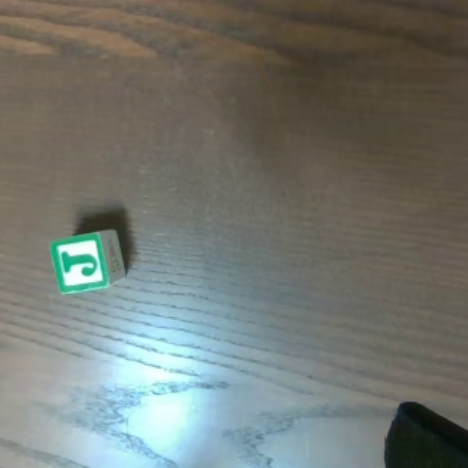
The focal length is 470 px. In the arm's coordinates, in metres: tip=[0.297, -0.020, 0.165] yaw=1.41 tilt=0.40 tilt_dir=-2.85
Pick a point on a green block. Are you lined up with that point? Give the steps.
Green block: at (85, 254)
Going straight down, the gripper lands at: (221, 291)
Gap right in the image: about -0.069 m
Gap up in the image: about 0.022 m
Image right, in the arm's axes = (cos(yaw), sin(yaw)) = (cos(1.41), sin(1.41)) = (0.160, 0.987)
Image up, in the arm's axes = (-sin(yaw), cos(yaw)) = (-0.987, 0.160)
Move = gap right * image right + gap up * image up = -0.069 * (0.160, 0.987) + 0.022 * (-0.987, 0.160) = (-0.033, -0.065) m
New position = tip + move = (0.297, -0.020) + (-0.033, -0.065) = (0.264, -0.085) m
Distance to move = sqrt((-0.033)^2 + (-0.065)^2) = 0.073 m
Lined up (within 0.02 m)? 0.073 >= 0.02, so no
